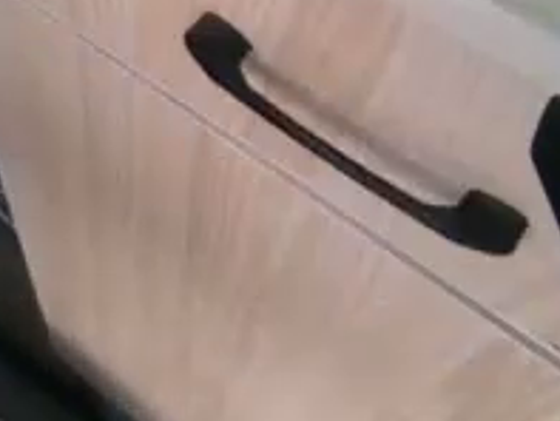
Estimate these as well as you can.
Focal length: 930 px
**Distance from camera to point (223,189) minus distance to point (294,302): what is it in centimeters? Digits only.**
-8.2

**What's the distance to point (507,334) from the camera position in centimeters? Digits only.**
42.7

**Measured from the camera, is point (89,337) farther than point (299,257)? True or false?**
True

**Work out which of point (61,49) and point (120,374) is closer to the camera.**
point (61,49)

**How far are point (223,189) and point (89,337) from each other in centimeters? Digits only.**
61.7

